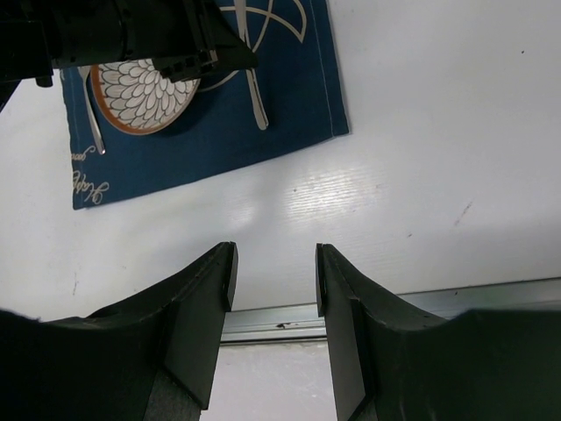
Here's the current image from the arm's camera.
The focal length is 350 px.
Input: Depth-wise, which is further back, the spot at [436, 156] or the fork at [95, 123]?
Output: Farther: the fork at [95, 123]
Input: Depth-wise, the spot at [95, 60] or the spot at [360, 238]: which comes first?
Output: The spot at [95, 60], by the look of it.
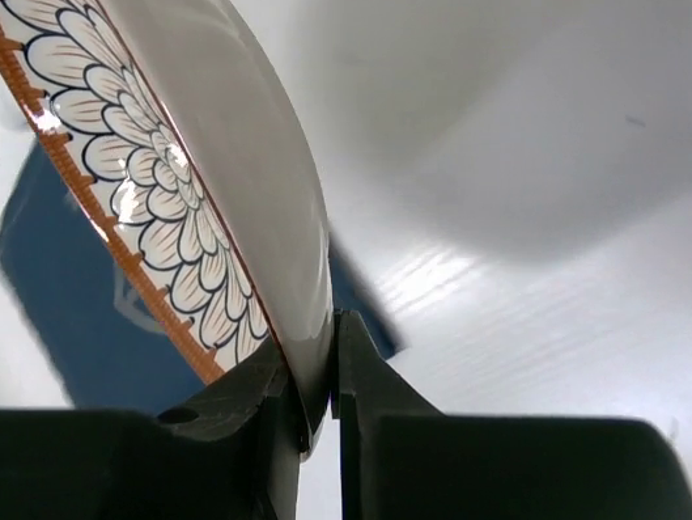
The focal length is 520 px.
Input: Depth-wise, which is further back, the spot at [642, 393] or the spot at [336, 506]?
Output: Farther: the spot at [336, 506]
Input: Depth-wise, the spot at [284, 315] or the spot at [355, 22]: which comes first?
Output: The spot at [284, 315], by the look of it.
